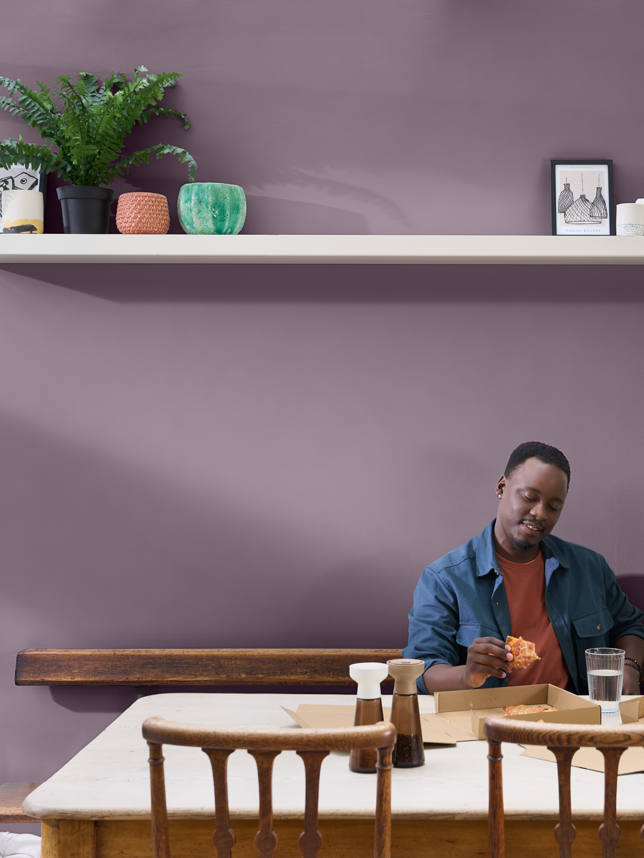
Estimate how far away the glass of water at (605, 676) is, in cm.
294.0
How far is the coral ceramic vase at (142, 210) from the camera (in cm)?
340.0
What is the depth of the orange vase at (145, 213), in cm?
340.0
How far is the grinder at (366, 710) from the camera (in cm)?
235.3
